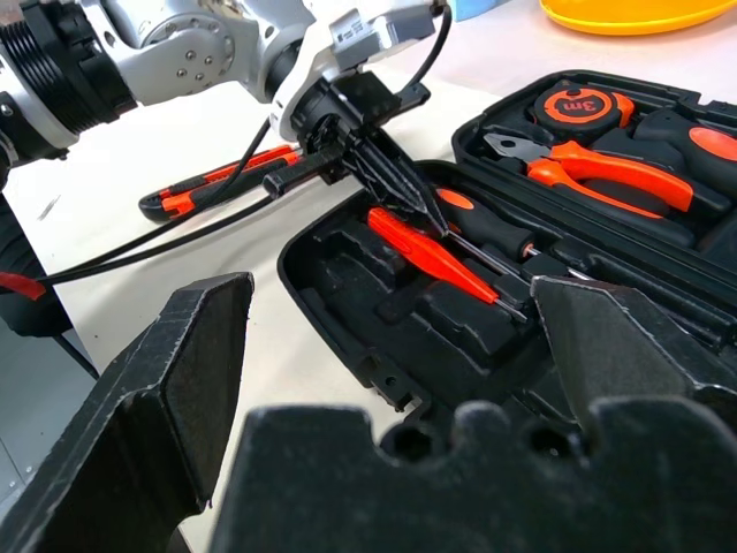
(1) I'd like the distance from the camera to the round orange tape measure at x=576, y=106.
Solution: about 318 mm
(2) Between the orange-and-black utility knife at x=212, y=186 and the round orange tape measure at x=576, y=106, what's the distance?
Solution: about 278 mm
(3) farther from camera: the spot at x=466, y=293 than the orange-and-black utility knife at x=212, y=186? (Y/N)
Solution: N
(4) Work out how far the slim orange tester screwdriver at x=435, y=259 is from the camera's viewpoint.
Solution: about 257 mm
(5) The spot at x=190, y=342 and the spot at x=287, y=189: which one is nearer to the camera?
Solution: the spot at x=190, y=342
